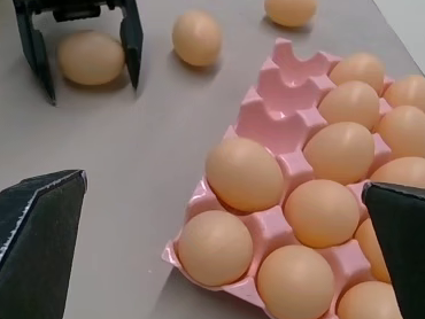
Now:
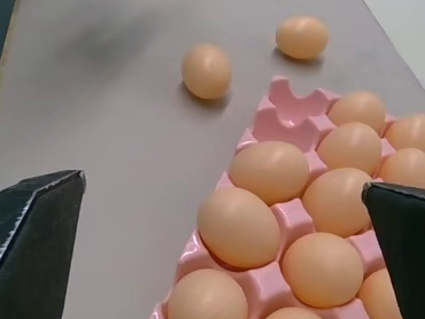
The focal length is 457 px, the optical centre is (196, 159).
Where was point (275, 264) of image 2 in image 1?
[277, 207]
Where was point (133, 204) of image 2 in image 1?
[139, 159]
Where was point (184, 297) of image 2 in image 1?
[193, 236]
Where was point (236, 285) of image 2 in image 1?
[241, 225]
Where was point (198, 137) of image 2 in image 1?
[198, 97]
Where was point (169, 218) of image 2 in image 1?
[174, 172]
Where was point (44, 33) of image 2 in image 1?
out of view
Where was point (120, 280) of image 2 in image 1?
[130, 228]
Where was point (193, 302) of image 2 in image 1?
[203, 240]
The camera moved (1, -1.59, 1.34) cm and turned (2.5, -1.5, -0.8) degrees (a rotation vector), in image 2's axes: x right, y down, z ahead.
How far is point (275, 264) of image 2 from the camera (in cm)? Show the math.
In image 1: (277, 207)
Lens distortion: small
Corrected for the turn = (277, 207) rotated by (-2.5, 1.5, 0.8) degrees = (289, 229)
Shift in y = 229 − 264 = -35 px
Pixels from centre = 229 − 159 = 70 px
Depth = (focal length × move down − pixels from centre × move ahead) ÷ shift = (457 × (-1.59) − 70 × 1.34) ÷ (-35) = (-726.63 − 93.8) ÷ (-35) = -820.43 ÷ (-35) = 23.4 cm
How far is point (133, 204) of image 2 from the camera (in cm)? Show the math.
In image 1: (139, 159)
Lens distortion: small
Corrected for the turn = (139, 159) rotated by (-2.5, 1.5, 0.8) degrees = (151, 178)
Shift in y = 178 − 204 = -26 px
Pixels from centre = 178 − 159 = 19 px
Depth = (focal length × move down − pixels from centre × move ahead) ÷ shift = (457 × (-1.59) − 19 × 1.34) ÷ (-26) = (-726.63 − 25.46) ÷ (-26) = -752.09 ÷ (-26) = 28.9 cm
